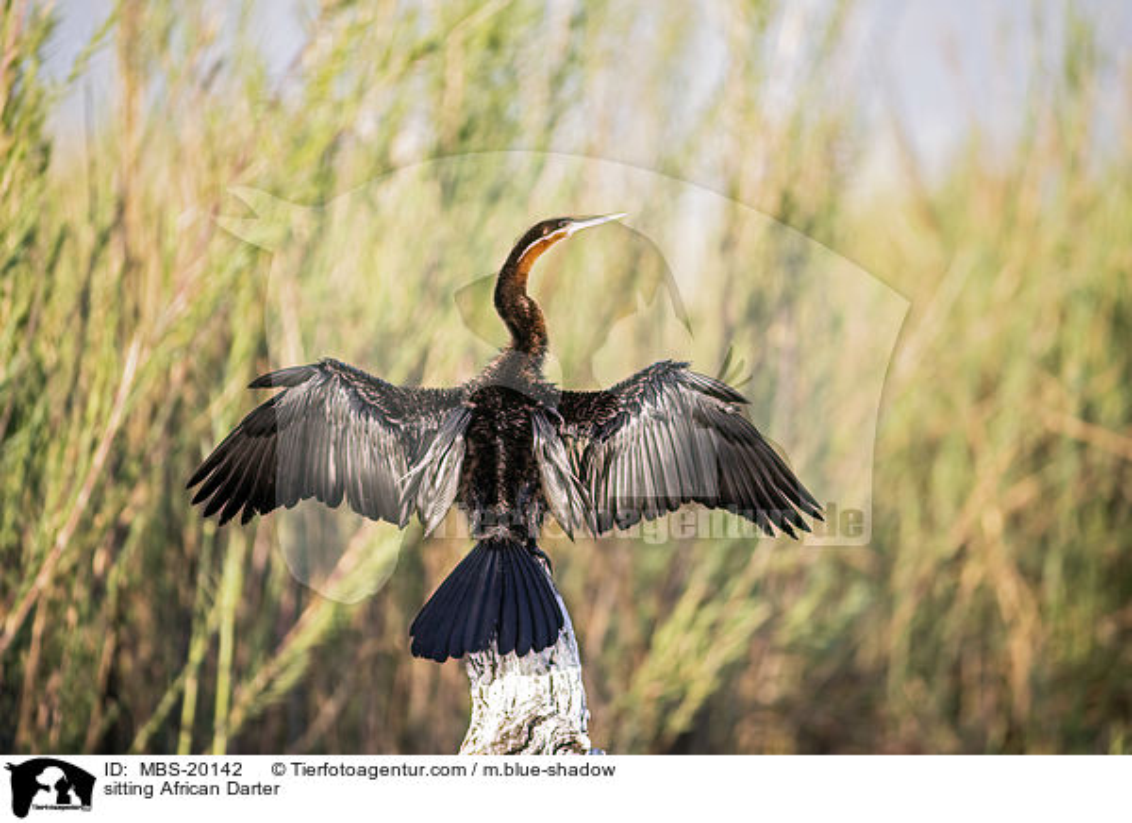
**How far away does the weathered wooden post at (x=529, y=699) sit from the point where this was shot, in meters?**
It's about 2.579 m away.

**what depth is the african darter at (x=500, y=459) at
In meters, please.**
Maybe 2.414 m.

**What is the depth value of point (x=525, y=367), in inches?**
Estimated at 93.4 in.

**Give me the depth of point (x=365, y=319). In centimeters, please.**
Maybe 323.2 cm.

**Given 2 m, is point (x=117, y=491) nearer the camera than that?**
no

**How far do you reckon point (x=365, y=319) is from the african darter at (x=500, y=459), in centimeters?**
About 91.7 cm, straight-line.

